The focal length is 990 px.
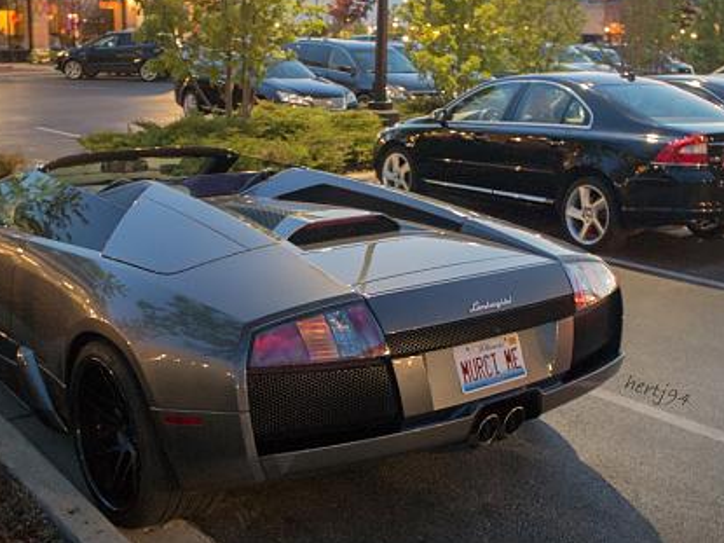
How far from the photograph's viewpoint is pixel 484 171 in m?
9.83

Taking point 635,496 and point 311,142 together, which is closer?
point 635,496

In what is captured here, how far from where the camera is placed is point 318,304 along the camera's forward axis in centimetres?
333

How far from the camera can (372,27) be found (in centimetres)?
6021

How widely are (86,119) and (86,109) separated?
265 cm

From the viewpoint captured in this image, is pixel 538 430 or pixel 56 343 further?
pixel 538 430

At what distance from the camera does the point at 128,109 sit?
23247 mm

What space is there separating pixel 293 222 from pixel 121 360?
0.94 metres

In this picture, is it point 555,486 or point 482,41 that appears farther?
point 482,41

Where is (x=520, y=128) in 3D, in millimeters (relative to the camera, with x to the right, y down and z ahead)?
(1511, -1364, 9532)

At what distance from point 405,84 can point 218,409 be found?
17671mm

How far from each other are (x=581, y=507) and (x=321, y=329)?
1.50 metres

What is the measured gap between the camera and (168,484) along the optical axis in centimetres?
349

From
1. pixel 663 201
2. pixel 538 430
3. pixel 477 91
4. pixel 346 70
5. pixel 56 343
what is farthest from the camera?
pixel 346 70

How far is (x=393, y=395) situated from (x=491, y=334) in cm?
47

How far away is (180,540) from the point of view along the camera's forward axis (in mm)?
3708

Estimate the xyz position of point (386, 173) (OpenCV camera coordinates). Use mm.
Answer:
(271, -1091, 11108)

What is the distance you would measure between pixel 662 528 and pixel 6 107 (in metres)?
21.6

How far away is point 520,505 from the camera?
408cm

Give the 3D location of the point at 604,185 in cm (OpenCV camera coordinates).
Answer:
(213, -75, 884)

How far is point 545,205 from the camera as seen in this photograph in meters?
9.36

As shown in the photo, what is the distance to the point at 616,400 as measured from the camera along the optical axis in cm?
535

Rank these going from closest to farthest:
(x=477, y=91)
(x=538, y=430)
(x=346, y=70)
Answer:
(x=538, y=430)
(x=477, y=91)
(x=346, y=70)
